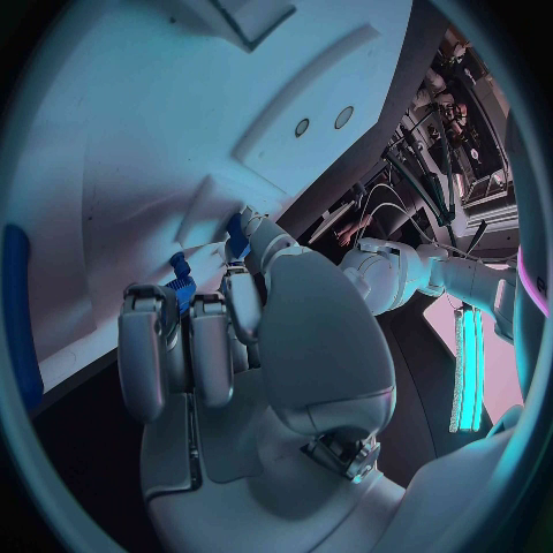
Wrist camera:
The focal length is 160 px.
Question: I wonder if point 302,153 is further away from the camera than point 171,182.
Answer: Yep

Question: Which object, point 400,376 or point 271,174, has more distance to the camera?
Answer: point 400,376

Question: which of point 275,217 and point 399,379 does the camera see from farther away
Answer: point 399,379

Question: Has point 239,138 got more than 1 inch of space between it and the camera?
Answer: Yep

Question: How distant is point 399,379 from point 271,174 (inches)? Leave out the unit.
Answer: 81.4

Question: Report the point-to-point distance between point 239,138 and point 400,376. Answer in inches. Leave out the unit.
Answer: 83.4

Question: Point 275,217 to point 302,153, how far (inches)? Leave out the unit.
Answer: 4.0

